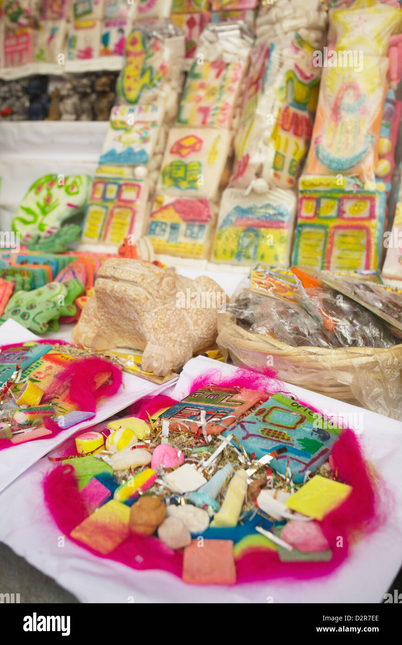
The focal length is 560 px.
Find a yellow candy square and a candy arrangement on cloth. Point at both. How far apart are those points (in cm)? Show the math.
Yellow candy square: pixel (319, 497), depth ≈ 47.7 cm
Candy arrangement on cloth: pixel (217, 486), depth ≈ 50.9 cm
Offset in the image plane ≈ 8.6 cm
Depth offset = 50.9 − 47.7 = 3.2 cm
Distance = √(offset in the image plane² + depth offset²) = √(8.6² + 3.2²) = 9.2 cm
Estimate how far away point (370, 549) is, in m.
0.455
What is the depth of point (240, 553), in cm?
44.7
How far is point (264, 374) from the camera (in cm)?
69.1
